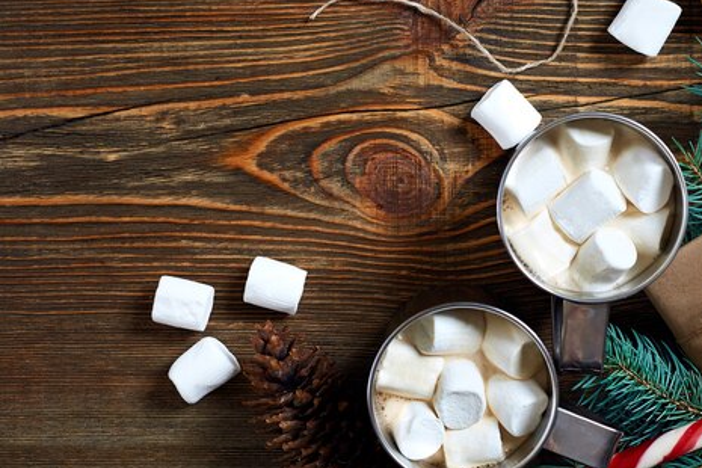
Input: Please work out how wide the metal mug at pixel <595, 308> is.
Output: Somewhere near 3 inches.
Input: Depth reading at the metal mug at pixel <595, 308>?
Output: Depth: 24 inches.
Input: The metal mug at pixel <595, 308>: how long?
Output: I'd put the metal mug at pixel <595, 308> at 4 inches.
